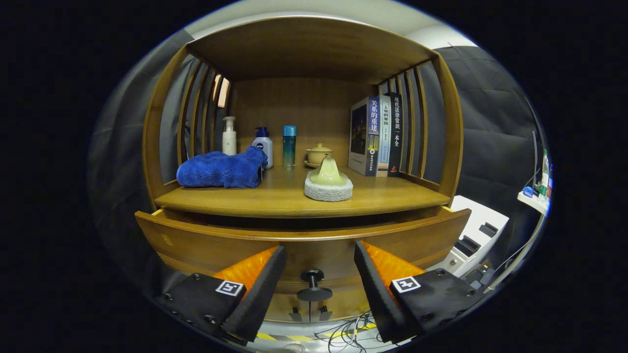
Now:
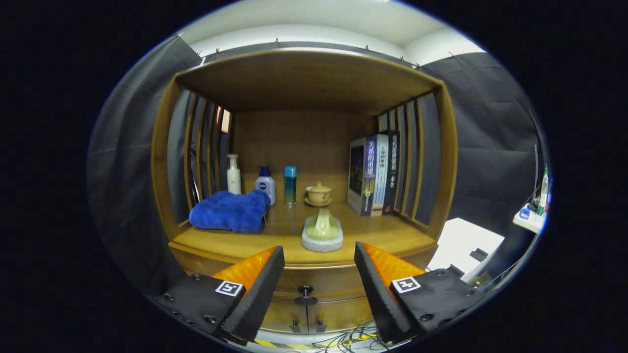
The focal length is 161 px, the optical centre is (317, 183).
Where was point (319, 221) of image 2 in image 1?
[324, 167]
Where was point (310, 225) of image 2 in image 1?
[313, 173]
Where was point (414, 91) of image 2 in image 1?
[413, 59]
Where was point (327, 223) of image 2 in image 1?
[334, 167]
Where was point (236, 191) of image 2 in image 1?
[231, 152]
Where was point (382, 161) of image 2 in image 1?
[386, 119]
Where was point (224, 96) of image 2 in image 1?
[226, 63]
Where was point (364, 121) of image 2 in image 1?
[364, 90]
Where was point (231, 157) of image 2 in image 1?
[228, 119]
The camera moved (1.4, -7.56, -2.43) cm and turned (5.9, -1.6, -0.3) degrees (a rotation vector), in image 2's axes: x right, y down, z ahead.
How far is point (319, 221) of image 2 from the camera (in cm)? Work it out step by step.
Match in image 1: (324, 167)
Lens distortion: too large to triangulate
Depth ~ 25.7 cm
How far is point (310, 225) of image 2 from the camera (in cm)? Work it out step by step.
Match in image 1: (313, 173)
Lens distortion: too large to triangulate
Depth ~ 26.7 cm
